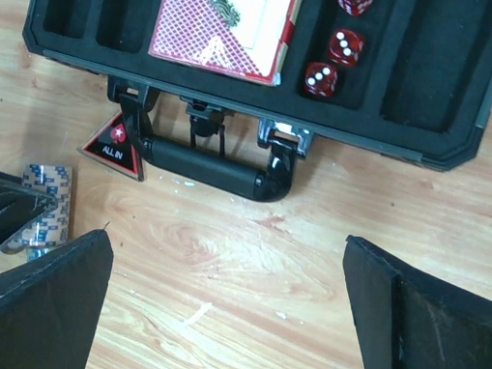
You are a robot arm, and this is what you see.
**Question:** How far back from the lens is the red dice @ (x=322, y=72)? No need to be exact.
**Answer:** 25 centimetres

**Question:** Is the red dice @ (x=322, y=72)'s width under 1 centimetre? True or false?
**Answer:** false

